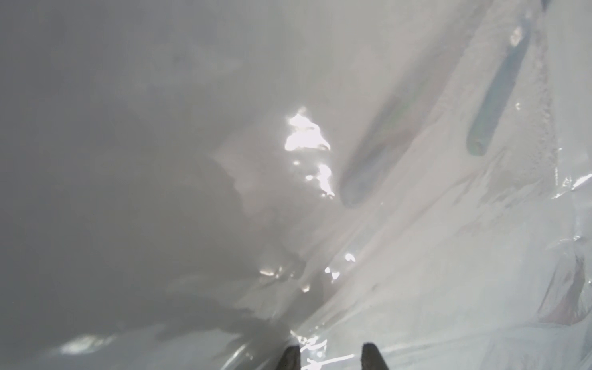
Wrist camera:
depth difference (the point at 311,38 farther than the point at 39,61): 0.03 m.
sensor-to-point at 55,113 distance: 0.06 m.
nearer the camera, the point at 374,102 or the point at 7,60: The point at 7,60.
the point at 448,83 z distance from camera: 0.13 m.
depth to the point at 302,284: 0.11 m.
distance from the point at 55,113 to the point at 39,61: 0.01 m.
